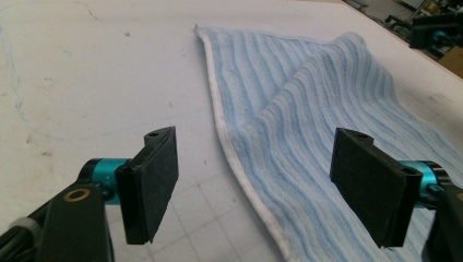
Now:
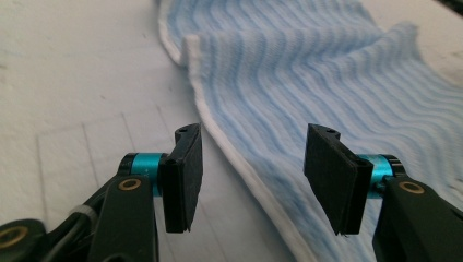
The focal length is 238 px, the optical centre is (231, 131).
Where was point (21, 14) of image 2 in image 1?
[55, 92]
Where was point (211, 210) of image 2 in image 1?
out of view
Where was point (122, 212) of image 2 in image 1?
on the gripper
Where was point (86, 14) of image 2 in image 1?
[114, 85]
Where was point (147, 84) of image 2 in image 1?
[184, 159]
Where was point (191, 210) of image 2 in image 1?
on the gripper
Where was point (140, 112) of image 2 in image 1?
[183, 192]
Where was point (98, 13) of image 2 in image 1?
[125, 83]
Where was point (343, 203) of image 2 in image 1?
on the gripper
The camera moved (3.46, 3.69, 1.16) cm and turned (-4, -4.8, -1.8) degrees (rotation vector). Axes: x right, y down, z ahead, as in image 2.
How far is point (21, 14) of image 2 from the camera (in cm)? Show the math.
In image 1: (55, 92)
Lens distortion: small
With the camera's turn undone = (55, 92) rotated by (4, 4.8, 1.8) degrees = (83, 72)
Disparity in x = 83 - 21 = 62 px
Pixels from centre = 83 - 231 = -148 px
Depth = (focal length * move right - pixels from centre * move ahead) / disparity = (238 * 3.46 - (-148) * 1.16) / 62 = (823.48 - (-171.68)) / 62 = 995.16 / 62 = 16.1 cm
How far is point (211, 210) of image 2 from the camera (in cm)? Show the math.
In image 1: out of view, so can't triangulate
Depth by eye: about 11.3 cm
